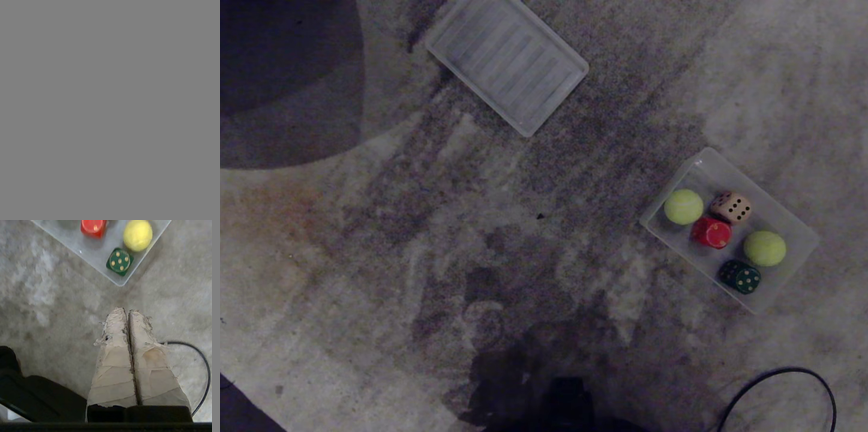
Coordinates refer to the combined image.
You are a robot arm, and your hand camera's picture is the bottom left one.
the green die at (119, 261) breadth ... 4.9cm.
